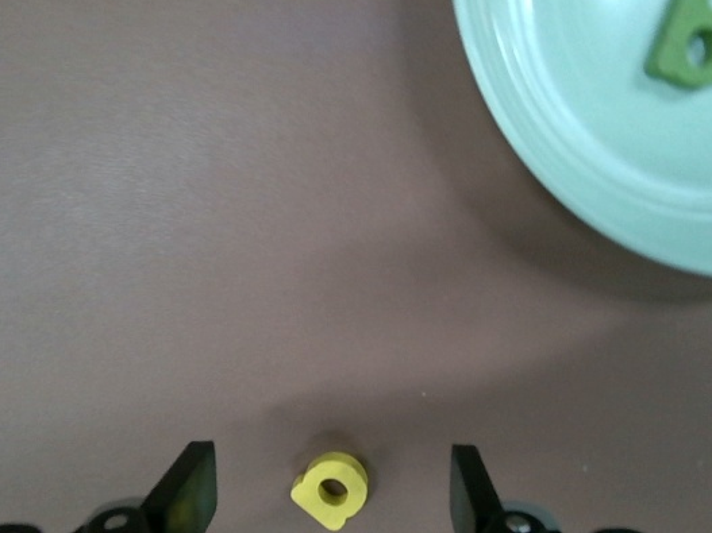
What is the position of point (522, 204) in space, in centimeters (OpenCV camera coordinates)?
(5.9, -2.2, 18.3)

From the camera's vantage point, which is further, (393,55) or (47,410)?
(47,410)

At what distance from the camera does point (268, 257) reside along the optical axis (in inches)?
7.48

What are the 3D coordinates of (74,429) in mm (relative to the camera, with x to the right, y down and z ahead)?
(-108, 63, 201)

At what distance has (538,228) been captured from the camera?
184mm

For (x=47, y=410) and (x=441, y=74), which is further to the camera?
(x=47, y=410)

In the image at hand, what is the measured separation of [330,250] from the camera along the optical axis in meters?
0.19

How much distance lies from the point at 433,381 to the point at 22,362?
0.15 metres

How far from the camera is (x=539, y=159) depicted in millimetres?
155

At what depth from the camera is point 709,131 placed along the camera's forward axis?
0.17 meters

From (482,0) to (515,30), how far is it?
16 mm

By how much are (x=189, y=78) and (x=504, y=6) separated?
108 mm

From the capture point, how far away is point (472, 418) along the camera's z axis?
19.4cm

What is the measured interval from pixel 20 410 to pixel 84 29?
0.14 meters

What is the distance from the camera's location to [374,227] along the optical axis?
18.7 cm

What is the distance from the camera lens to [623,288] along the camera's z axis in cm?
18.5

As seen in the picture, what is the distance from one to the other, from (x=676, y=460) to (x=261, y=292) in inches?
6.66

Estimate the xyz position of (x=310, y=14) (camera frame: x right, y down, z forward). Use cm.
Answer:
(-1.6, -8.6, 17.9)

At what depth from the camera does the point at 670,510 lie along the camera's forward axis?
0.641ft

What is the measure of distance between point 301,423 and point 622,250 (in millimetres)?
133
